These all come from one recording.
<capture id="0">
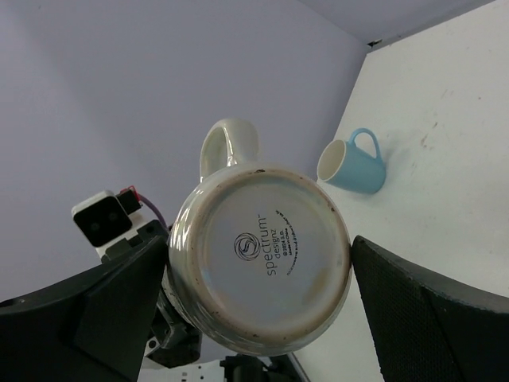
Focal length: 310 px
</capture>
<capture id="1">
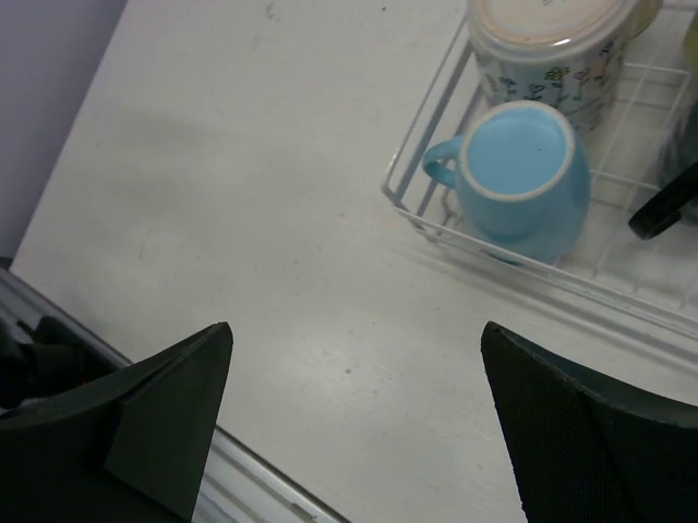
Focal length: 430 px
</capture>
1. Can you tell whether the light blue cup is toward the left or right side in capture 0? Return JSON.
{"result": "right"}
